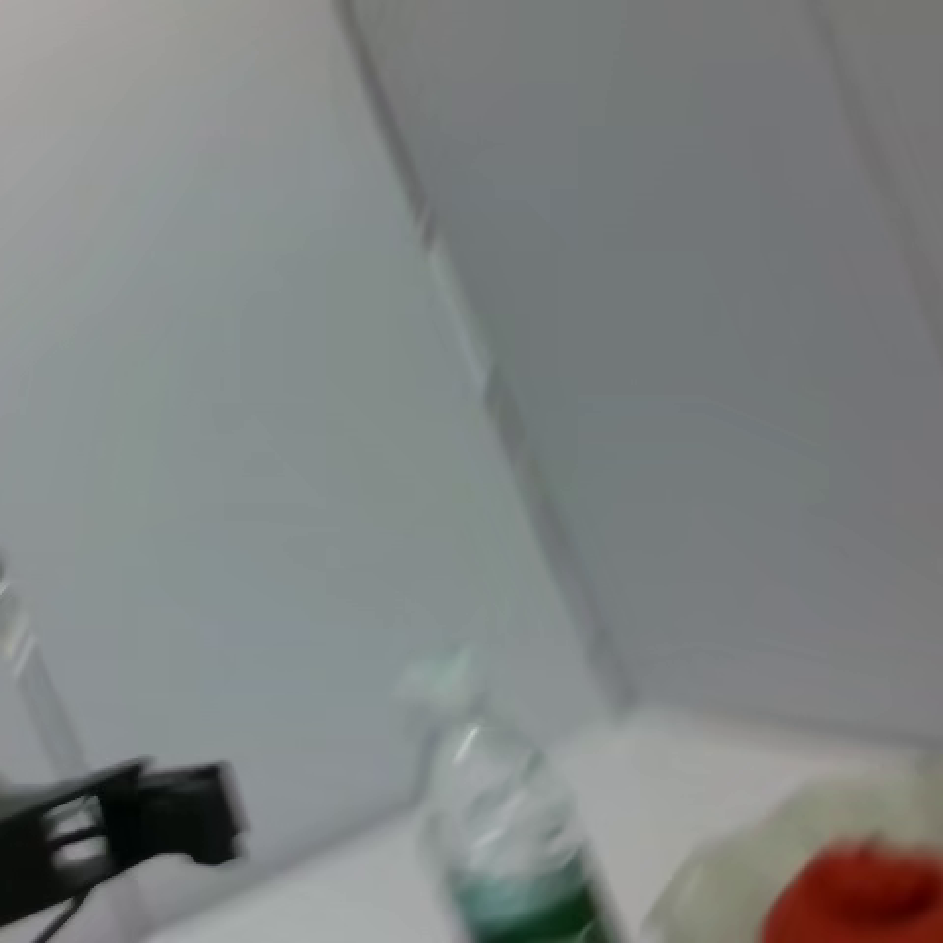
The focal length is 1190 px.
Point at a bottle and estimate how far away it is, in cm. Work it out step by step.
Pixel: (505, 845)
Endpoints: (427, 833), (567, 787)
Apparent span = sqrt((567 - 427)^2 + (833 - 787)^2) = 147 px
Real span: about 5.9 cm
Depth = focal length * real span / apparent span = 1190 * 5.9 / 147 = 47.8 cm
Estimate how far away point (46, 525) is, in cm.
82.5
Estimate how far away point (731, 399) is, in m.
0.704
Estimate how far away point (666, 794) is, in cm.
72.9
